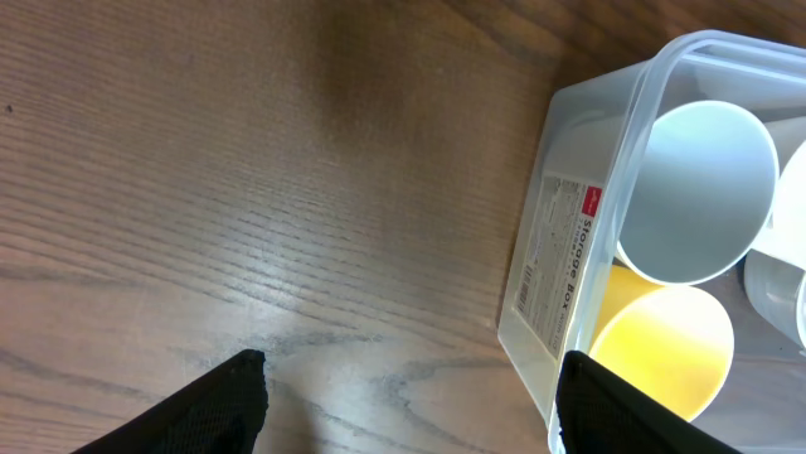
If I want the fingers aimed exactly at the container located at (714, 64), how do I shift them without going forward? Report lengths in cm. Tell me briefly.
Answer:
11.6 centimeters right and 6.0 centimeters up.
what depth is the round white plastic cup located at (700, 202) at
Report lengths in cm. Tell me briefly.
Answer:
Close to 19.9 centimeters.
In gripper-forward terms, how far away is the yellow cup located at (664, 329) from the tips? Report lengths in cm. Tell me briefly.
Answer:
It's 8.7 centimeters.
How far must the arm move sideways so the gripper is aligned with the yellow cup located at (664, 329)? Report lengths in cm. Tell me briefly.
Answer:
Probably 12.7 centimeters right.
Relative to my fingertips, how far to the side is the round white plastic cup located at (700, 202)? Report lengths in cm. Tell me briefly.
Answer:
14.5 centimeters right, approximately.
